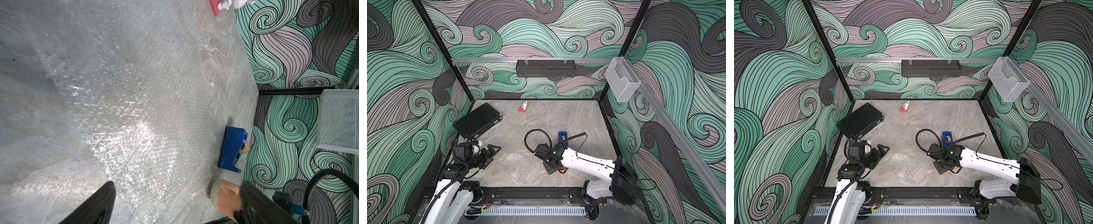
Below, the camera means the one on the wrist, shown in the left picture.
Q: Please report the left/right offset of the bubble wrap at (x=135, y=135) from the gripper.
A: Seen from the wrist camera, the bubble wrap at (x=135, y=135) is offset from the fingertips by 7.1 cm left.
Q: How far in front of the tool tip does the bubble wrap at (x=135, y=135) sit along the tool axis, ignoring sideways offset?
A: The forward distance from the fingertips along the tool axis to the bubble wrap at (x=135, y=135) is 11.5 cm.
